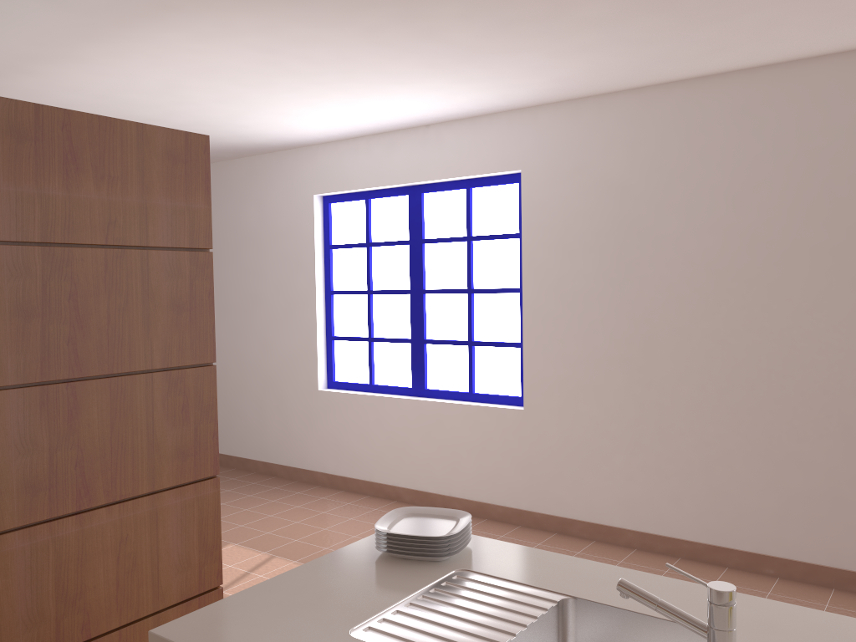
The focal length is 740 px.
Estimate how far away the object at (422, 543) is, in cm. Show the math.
Endpoints: (375, 543), (470, 541)
True span ≈ 24.0 cm
Span in pixels = √((470 − 375)² + (543 − 541)²) = 95 px
Depth = focal length × true span ÷ span in pixels = 740 × 24.0 ÷ 95 = 186.9 cm
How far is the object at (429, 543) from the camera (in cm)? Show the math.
Endpoints: (376, 545), (470, 539)
True span ≈ 23.9 cm
Span in pixels = √((470 − 376)² + (545 − 539)²) = 94 px
Depth = focal length × true span ÷ span in pixels = 740 × 23.9 ÷ 94 = 188.1 cm
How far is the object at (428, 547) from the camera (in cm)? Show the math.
Endpoints: (375, 546), (465, 547)
True span ≈ 22.7 cm
Span in pixels = √((465 − 375)² + (547 − 546)²) = 90 px
Depth = focal length × true span ÷ span in pixels = 740 × 22.7 ÷ 90 = 186.6 cm
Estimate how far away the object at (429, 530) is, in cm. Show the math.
Endpoints: (375, 533), (471, 527)
True span ≈ 24.3 cm
Span in pixels = √((471 − 375)² + (533 − 527)²) = 96 px
Depth = focal length × true span ÷ span in pixels = 740 × 24.3 ÷ 96 = 187.3 cm
